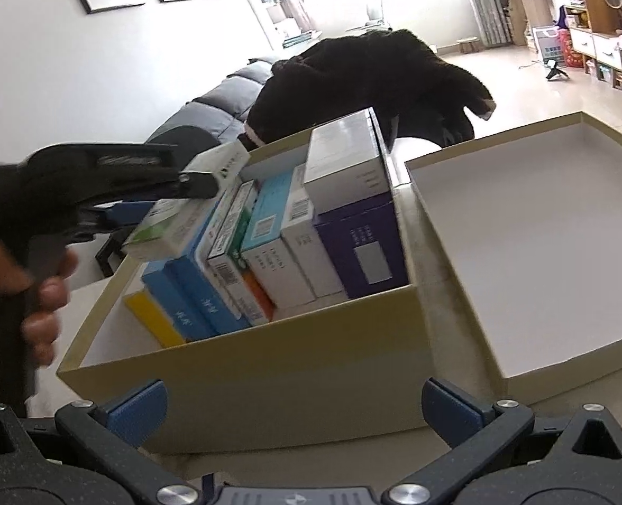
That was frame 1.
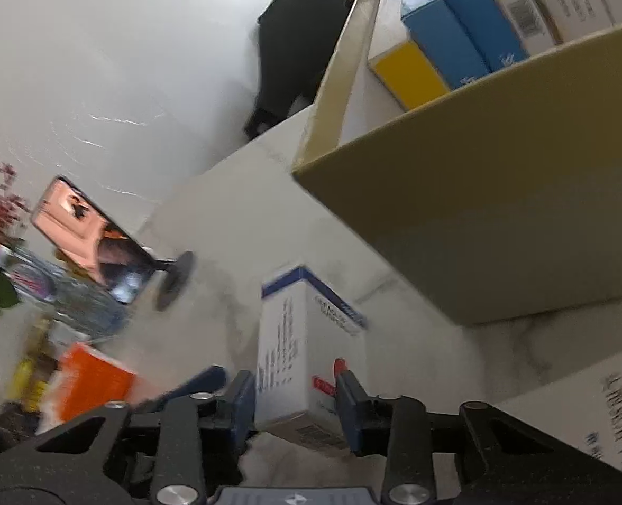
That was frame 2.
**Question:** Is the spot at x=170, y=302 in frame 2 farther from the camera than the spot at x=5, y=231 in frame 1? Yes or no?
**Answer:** Yes.

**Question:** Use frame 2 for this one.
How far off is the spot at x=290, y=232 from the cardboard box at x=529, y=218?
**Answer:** ~24.5 cm.

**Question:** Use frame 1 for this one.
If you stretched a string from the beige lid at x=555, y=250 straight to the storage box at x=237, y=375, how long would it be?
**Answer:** ~26.9 cm.

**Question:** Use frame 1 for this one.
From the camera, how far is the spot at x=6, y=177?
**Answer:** ~13.5 cm.

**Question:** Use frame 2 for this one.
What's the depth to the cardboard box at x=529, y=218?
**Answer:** ~10.7 cm.

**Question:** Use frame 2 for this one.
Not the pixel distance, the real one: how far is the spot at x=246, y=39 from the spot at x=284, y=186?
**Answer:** ~98.7 cm.

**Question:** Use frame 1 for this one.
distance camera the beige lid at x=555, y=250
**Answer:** ~28.8 cm.

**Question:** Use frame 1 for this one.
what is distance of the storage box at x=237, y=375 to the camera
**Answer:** ~19.8 cm.

